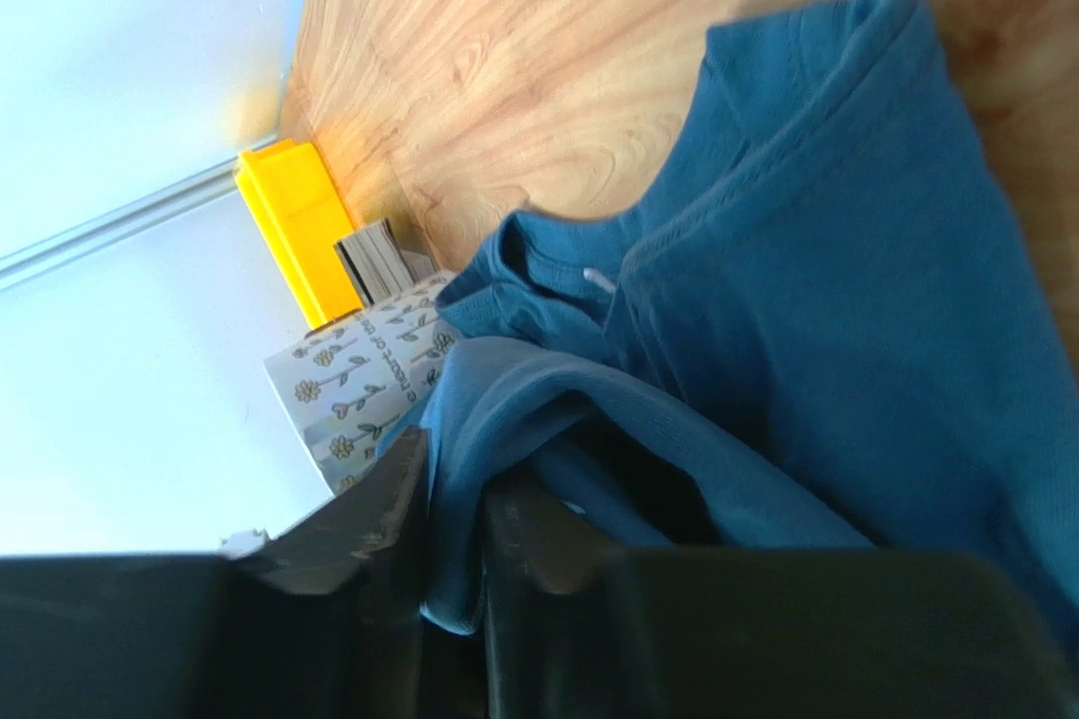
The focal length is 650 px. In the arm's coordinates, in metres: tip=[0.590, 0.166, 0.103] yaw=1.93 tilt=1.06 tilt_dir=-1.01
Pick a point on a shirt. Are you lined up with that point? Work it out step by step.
Shirt: at (846, 299)
Spot straight below the gripper: (723, 287)
Offset right in the image: about 0.029 m
Offset up in the image: about 0.044 m
Image right, in the arm's axes = (cos(yaw), sin(yaw)) = (cos(1.93), sin(1.93)) = (-0.352, 0.936)
Image up, in the arm's axes = (-sin(yaw), cos(yaw)) = (-0.936, -0.352)
Move = offset right * image right + offset up * image up = 0.029 * (-0.352, 0.936) + 0.044 * (-0.936, -0.352) = (-0.051, 0.012) m
Target = tip + move = (0.590, 0.166) + (-0.051, 0.012) = (0.539, 0.178) m
Length of the move = sqrt((-0.051)^2 + 0.012^2) = 0.052 m
Lined up (within 0.02 m)? 0.052 >= 0.02, so no
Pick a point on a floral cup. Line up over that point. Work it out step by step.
Floral cup: at (364, 375)
Spot straight below the gripper: (723, 287)
Offset right in the image: about -0.102 m
Offset up in the image: about -0.144 m
Image right, in the arm's axes = (cos(yaw), sin(yaw)) = (cos(1.93), sin(1.93)) = (-0.352, 0.936)
Image up, in the arm's axes = (-sin(yaw), cos(yaw)) = (-0.936, -0.352)
Move = offset right * image right + offset up * image up = -0.102 * (-0.352, 0.936) + (-0.144) * (-0.936, -0.352) = (0.171, -0.045) m
Target = tip + move = (0.590, 0.166) + (0.171, -0.045) = (0.761, 0.121) m
Length of the move = sqrt(0.171^2 + (-0.045)^2) = 0.177 m
Already lined up (within 0.02 m)? 0.177 >= 0.02, so no
